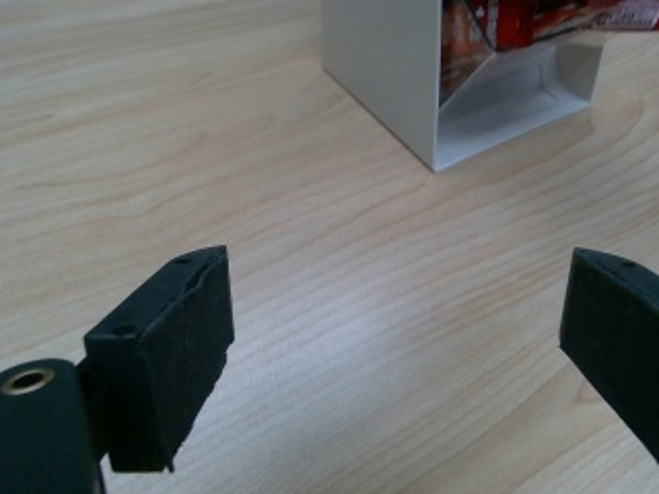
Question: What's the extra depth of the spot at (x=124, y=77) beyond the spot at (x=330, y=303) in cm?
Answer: 10.6 cm

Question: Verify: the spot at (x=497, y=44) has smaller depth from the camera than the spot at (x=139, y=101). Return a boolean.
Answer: True

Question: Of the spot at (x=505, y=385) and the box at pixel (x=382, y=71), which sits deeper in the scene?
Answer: The box at pixel (x=382, y=71)

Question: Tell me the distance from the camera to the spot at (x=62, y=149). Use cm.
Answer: 25.8 cm

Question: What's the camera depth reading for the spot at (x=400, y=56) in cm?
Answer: 23.1 cm

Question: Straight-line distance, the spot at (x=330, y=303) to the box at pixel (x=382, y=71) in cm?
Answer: 13.9 cm

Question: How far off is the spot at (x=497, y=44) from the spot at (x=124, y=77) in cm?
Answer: 24.0 cm

